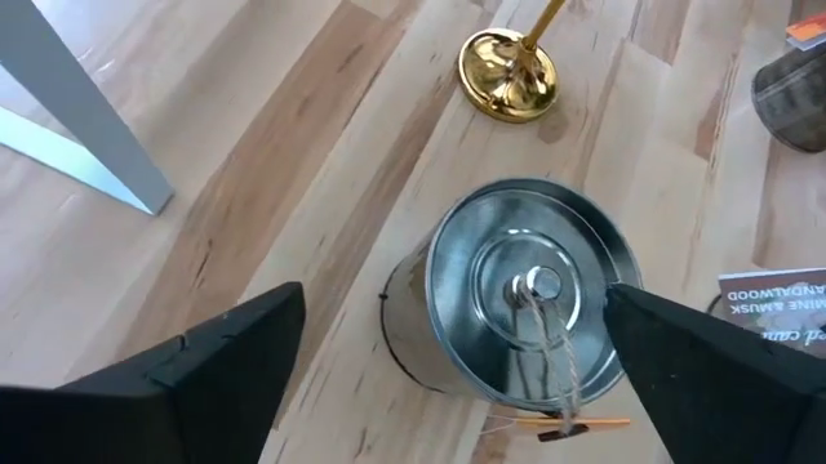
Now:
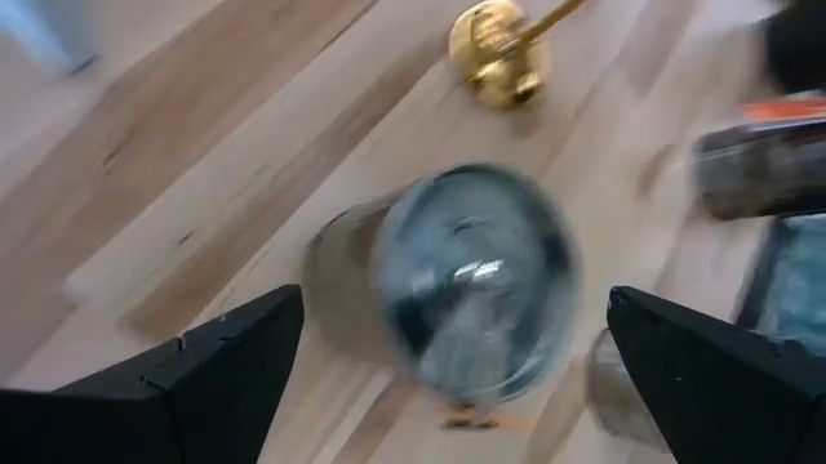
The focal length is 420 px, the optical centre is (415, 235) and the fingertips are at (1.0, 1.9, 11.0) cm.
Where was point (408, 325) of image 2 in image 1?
[472, 348]
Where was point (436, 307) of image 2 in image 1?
[495, 325]
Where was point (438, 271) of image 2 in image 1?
[489, 290]
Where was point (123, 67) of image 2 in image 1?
[194, 195]
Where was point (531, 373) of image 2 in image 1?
[608, 369]
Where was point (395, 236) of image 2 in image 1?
[433, 268]
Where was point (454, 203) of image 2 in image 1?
[490, 221]
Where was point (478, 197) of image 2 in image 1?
[512, 210]
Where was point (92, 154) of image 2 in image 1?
[186, 271]
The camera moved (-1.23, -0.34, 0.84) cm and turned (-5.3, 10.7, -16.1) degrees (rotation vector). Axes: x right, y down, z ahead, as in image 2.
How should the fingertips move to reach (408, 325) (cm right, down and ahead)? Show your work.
Same point in image 1: (472, 348)
Lens distortion: small
With the camera's turn undone = (472, 348) rotated by (5.3, -10.7, 16.1) degrees = (366, 308)
Parallax in x = 366 - 408 = -42 px
Pixels from centre = 366 - 415 = -49 px
Depth = (focal length · move right - pixels from centre · move ahead) / parallax = (420 · (-1.23) - (-49) · 0.84) / (-42) = (-516.6 - (-41.16)) / (-42) = -475.44 / (-42) = 11.3 cm
Right of the camera = (x - centre x) · depth / focal length = (408 - 415) · 11.3 / 420 = -0.2 cm
Down from the camera = (y - centre y) · depth / focal length = (325 - 235) · 11.3 / 420 = 2.4 cm
From the fingertips = (right, down, depth) - fingertips = (-0.2, 2.4, 11.3) - (1.0, 1.9, 11.0) = (-1.2, 0.5, 0.3) cm
Between the fingers? yes
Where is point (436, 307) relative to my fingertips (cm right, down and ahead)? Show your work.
Same point in image 1: (495, 325)
Lens distortion: small
With the camera's turn undone = (495, 325) rotated by (5.3, -10.7, 16.1) degrees = (394, 292)
Parallax in x = 394 - 436 = -42 px
Pixels from centre = 394 - 415 = -21 px
Depth = (focal length · move right - pixels from centre · move ahead) / parallax = (420 · (-1.23) - (-21) · 0.84) / (-42) = (-516.6 - (-17.64)) / (-42) = -498.96 / (-42) = 11.9 cm
Right of the camera = (x - centre x) · depth / focal length = (436 - 415) · 11.9 / 420 = 0.6 cm
Down from the camera = (y - centre y) · depth / focal length = (307 - 235) · 11.9 / 420 = 2.0 cm
From the fingertips = (right, down, depth) - fingertips = (0.6, 2.0, 11.9) - (1.0, 1.9, 11.0) = (-0.4, 0.1, 0.9) cm
Between the fingers? maybe
